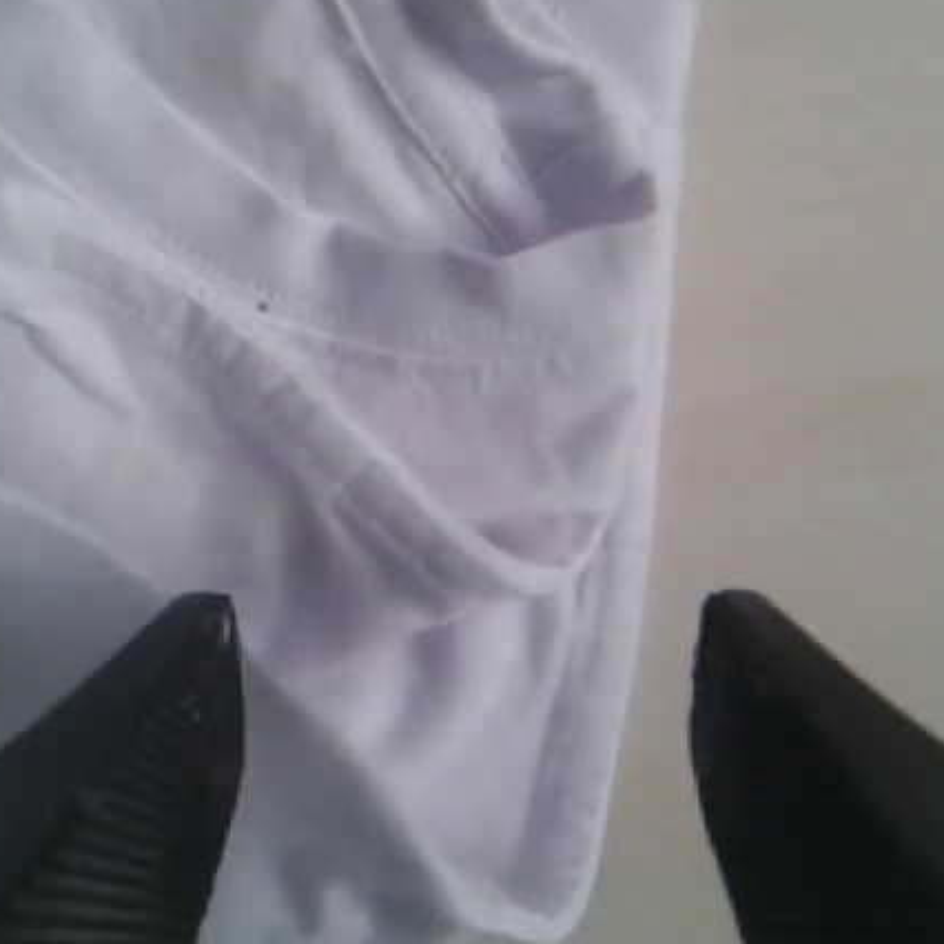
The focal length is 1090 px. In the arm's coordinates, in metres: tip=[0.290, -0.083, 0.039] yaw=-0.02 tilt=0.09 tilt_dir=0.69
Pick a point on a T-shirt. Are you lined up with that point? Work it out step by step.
T-shirt: pixel (309, 366)
Where the gripper would land: (448, 506)
Error right in the picture ≈ -0.020 m
Error up in the picture ≈ 0.021 m
Picture right, in the arm's axes = (cos(yaw), sin(yaw)) = (cos(-0.02), sin(-0.02)) = (1.000, -0.020)
Picture up, in the arm's axes = (-sin(yaw), cos(yaw)) = (0.020, 1.000)
Move = error right × picture right + error up × picture up = -0.020 × (1.000, -0.020) + 0.021 × (0.020, 1.000) = (-0.020, 0.021) m
Target = tip + move = (0.290, -0.083) + (-0.020, 0.021) = (0.270, -0.062) m
Length of the move = √((-0.020)² + 0.021²) = 0.029 m
Lined up (within 0.02 m)? 0.029 ≥ 0.02, so no
